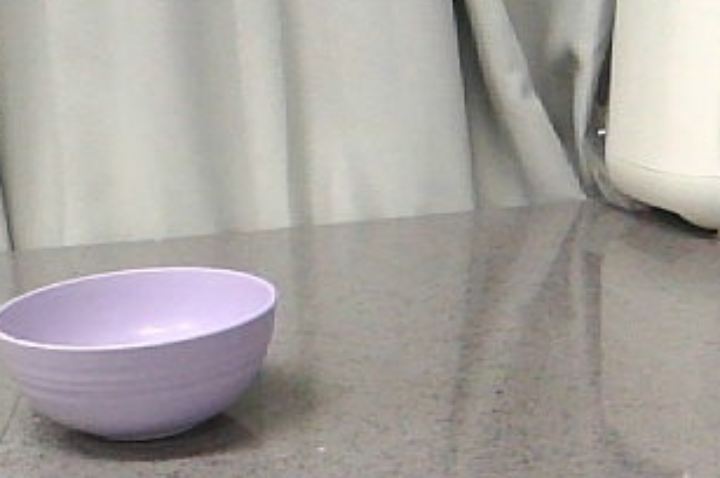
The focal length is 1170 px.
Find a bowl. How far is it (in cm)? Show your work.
Position in the image: (137, 352)
Edges: (1, 353), (263, 353)
Apparent size = 263 − 1 = 262 px
Real size ≈ 11.5 cm
Depth = focal length × real size ÷ apparent size = 1170 × 11.5 ÷ 262 = 51.4 cm
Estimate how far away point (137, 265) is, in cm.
87.1
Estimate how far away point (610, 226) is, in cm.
84.3
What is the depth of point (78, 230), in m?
0.962
